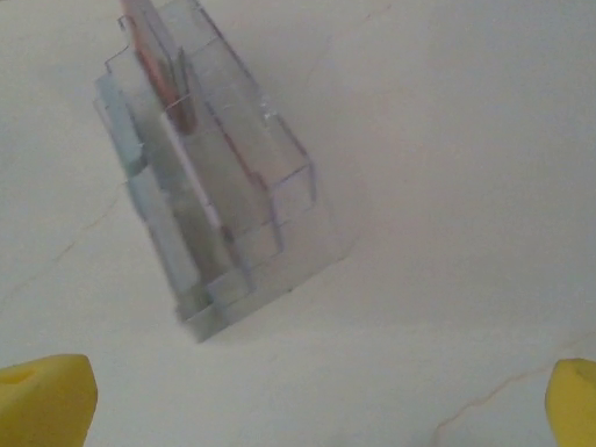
How far does the camera sit from the point at (160, 69)? Roughly is fine.
Roughly 261 mm.

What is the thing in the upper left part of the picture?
a clear plastic organizer

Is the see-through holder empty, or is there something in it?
It isn't empty; a few thin items are sitting in its slots.

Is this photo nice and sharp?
No, it looks rather soft and blurry.

